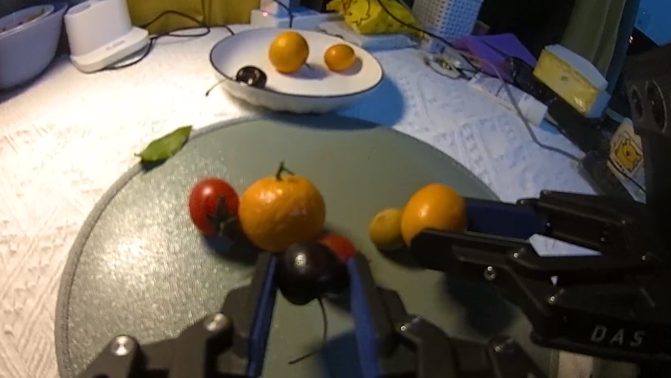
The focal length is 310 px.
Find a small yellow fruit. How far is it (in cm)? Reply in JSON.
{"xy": [387, 227], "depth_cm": 16.8}
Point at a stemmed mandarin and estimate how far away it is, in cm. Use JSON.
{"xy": [282, 211], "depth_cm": 14.4}
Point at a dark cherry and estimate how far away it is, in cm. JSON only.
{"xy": [310, 274], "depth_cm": 11.1}
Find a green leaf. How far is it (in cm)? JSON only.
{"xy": [168, 148], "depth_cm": 21.2}
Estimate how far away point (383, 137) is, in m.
0.26
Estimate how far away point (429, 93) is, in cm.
34.8
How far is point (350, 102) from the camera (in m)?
0.26
